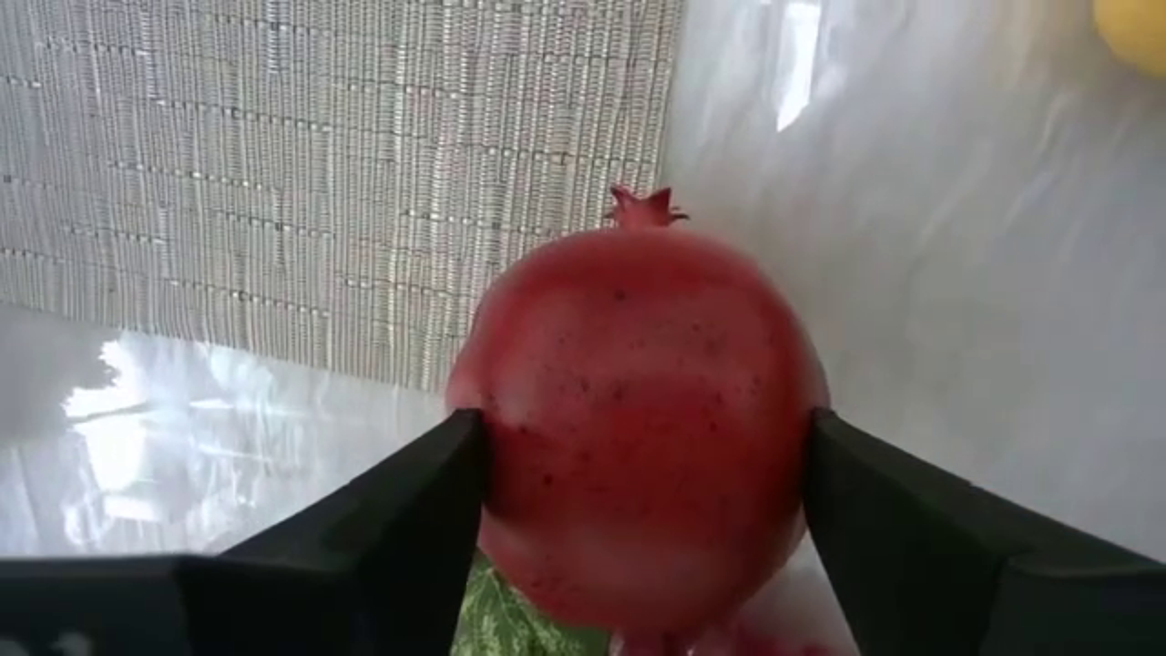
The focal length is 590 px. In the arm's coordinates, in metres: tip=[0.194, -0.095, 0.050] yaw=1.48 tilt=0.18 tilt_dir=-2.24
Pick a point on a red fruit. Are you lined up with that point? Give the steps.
Red fruit: at (638, 374)
Spot straight below the gripper: (642, 436)
Gap right in the image ~ 0.000 m
Gap up in the image ~ 0.016 m
Image right, in the arm's axes = (cos(yaw), sin(yaw)) = (cos(1.48), sin(1.48)) = (0.091, 0.996)
Image up, in the arm's axes = (-sin(yaw), cos(yaw)) = (-0.996, 0.091)
Move = gap right * image right + gap up * image up = 0.000 * (0.091, 0.996) + 0.016 * (-0.996, 0.091) = (-0.016, 0.001) m
Goal = tip + move = (0.194, -0.095) + (-0.016, 0.001) = (0.178, -0.094) m
Length of the move = sqrt((-0.016)**2 + 0.001**2) = 0.016 m
Lined up (within 0.02 m)? 0.016 < 0.02, so yes
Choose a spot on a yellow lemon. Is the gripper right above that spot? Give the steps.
Yellow lemon: at (1135, 46)
Spot straight below the gripper: (642, 436)
Gap right in the image ~ 0.087 m
Gap up in the image ~ 0.069 m
Image right, in the arm's axes = (cos(yaw), sin(yaw)) = (cos(1.48), sin(1.48)) = (0.091, 0.996)
Image up, in the arm's axes = (-sin(yaw), cos(yaw)) = (-0.996, 0.091)
Move = gap right * image right + gap up * image up = 0.087 * (0.091, 0.996) + 0.069 * (-0.996, 0.091) = (-0.061, 0.093) m
Goal = tip + move = (0.194, -0.095) + (-0.061, 0.093) = (0.133, -0.002) m
Length of the move = sqrt((-0.061)**2 + 0.093**2) = 0.111 m
Lined up (within 0.02 m)? 0.111 >= 0.02, so no
